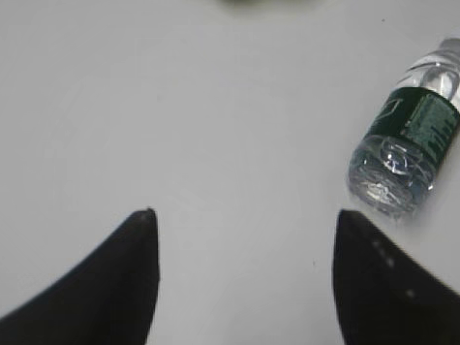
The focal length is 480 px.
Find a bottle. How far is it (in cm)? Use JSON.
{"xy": [396, 160], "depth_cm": 33.4}
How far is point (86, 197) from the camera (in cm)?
38.1
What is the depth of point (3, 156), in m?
0.404
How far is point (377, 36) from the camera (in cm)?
47.5
